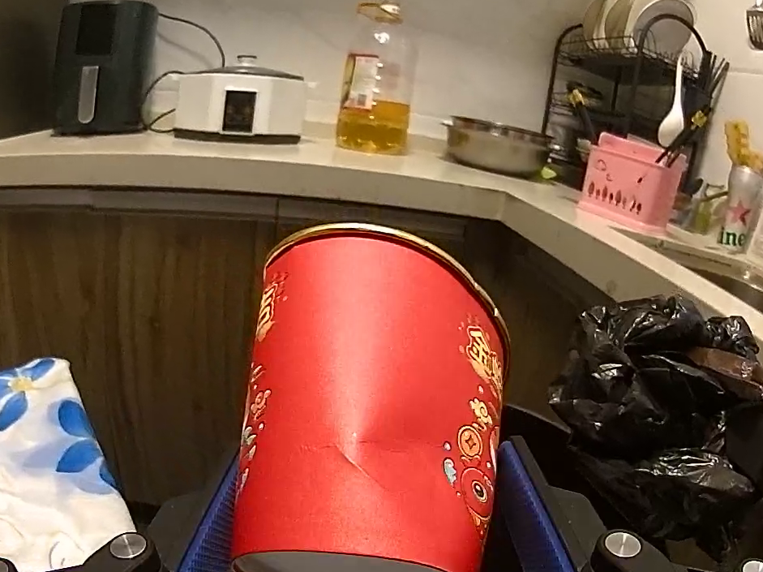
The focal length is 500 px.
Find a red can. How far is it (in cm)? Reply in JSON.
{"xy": [380, 351], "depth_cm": 10.3}
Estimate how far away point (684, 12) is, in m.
0.775
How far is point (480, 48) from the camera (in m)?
1.132
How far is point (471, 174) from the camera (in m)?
0.927
